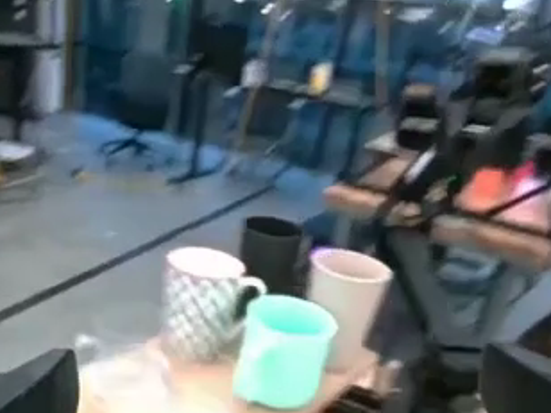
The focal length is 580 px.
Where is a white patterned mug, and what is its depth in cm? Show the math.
Pixel: (208, 281)
Endpoints: (203, 362), (219, 250)
Size in the image = sqrt((219 - 203)**2 + (362 - 250)**2) = 113 px
Physical size ~ 12.5 cm
Distance from the camera = focal length * physical size / size in the image = 580 * 12.5 / 113 = 64.2 cm
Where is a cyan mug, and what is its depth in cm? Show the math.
Pixel: (287, 311)
Endpoints: (270, 407), (297, 299)
Size in the image = sqrt((297 - 270)**2 + (407 - 299)**2) = 111 px
Physical size ~ 11.4 cm
Distance from the camera = focal length * physical size / size in the image = 580 * 11.4 / 111 = 59.6 cm
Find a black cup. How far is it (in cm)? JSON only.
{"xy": [272, 252], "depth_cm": 67.1}
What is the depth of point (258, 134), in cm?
494.8
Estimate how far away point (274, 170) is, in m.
4.99
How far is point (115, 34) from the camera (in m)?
5.02
